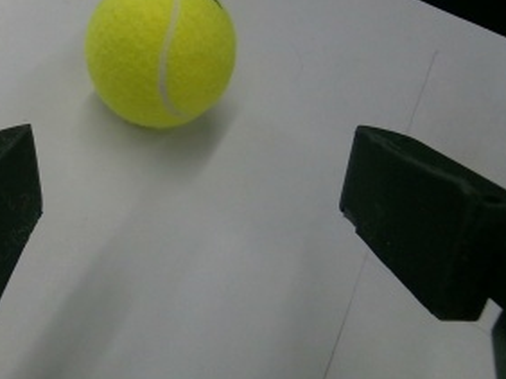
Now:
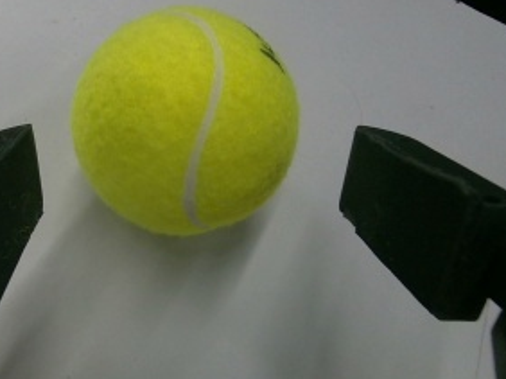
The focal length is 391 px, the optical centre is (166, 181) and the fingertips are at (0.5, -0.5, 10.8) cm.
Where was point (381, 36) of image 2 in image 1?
[320, 11]
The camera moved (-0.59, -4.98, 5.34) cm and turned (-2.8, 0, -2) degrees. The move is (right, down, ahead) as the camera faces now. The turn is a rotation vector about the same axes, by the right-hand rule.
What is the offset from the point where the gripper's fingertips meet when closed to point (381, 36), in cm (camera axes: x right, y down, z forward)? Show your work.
Same point in image 1: (320, 11)
Lens distortion: small
With the camera's turn undone = (320, 11) rotated by (2.8, 0, 2) degrees = (330, -7)
Disparity in x = 330 - 381 = -51 px
Pixels from centre = 330 - 166 = 164 px
Depth = (focal length * move right - pixels from centre * move ahead) / disparity = (391 * (-0.59) - 164 * 5.34) / (-51) = (-230.69 - 875.76) / (-51) = -1106.45 / (-51) = 21.7 cm
Right of the camera ≈ 12.0 cm
Down from the camera ≈ -8.2 cm
From the fingertips = (right, down, depth) - fingertips = (12.0, -8.2, 21.7) - (0.5, -0.5, 10.8) = (11.5, -7.7, 10.9) cm
Would the fingertips close on that exact spot? no
